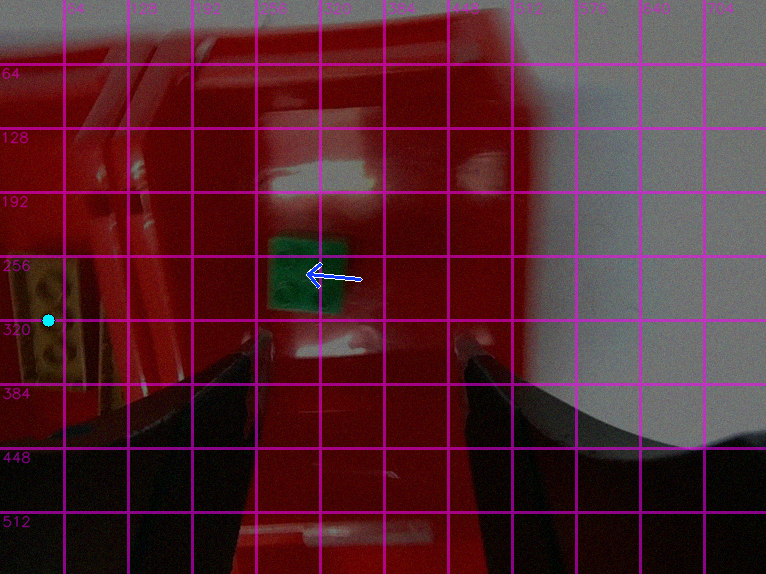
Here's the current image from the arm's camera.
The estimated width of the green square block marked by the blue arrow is 33mm.
